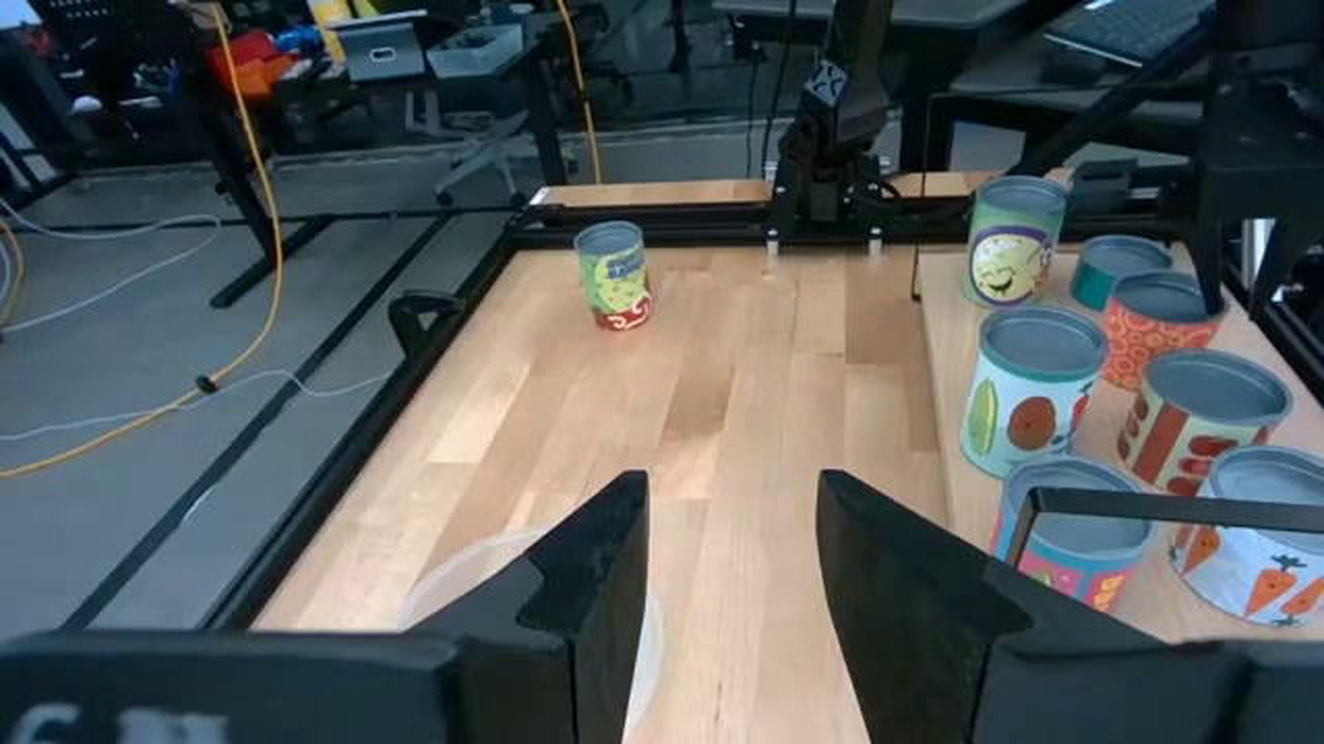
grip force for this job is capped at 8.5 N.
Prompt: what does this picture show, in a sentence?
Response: it's a gripper's view of a wooden work table with colorful food-themed cans on it, in what looks like a lab or workshop.

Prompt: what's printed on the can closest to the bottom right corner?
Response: it has orange carrots on a whitish background.

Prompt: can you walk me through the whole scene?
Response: two dark gripper fingers reach over a light wooden tabletop, with one decorated can standing by itself toward the back and a group of similar cans on a raised board to the right. a pale, see-through round item is partly hidden behind the left finger. around the table there's black framing, a gray floor with yellow and white cables, and desks with clutter in the background.

Prompt: What gripper opening do I need for the lone can seen at column 611, row 275? Roughly is fine. Reply in plain English.
Response: In reality, the lone can seen at column 611, row 275 is 62 millimetres wide.

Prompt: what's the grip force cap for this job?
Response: it's capped at 8.5 N.

